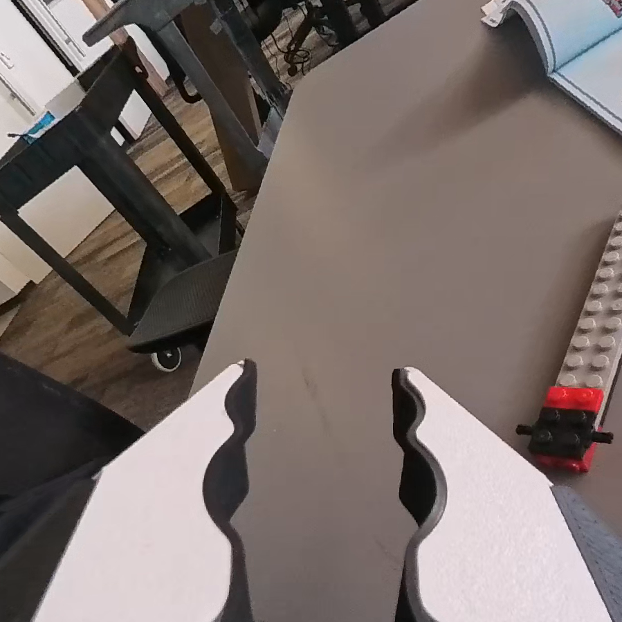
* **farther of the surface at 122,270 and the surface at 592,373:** The surface at 122,270
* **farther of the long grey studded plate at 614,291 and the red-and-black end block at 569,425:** The long grey studded plate
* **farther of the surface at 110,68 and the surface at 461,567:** The surface at 110,68
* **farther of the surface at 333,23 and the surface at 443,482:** The surface at 333,23
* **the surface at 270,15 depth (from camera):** 290.0 cm
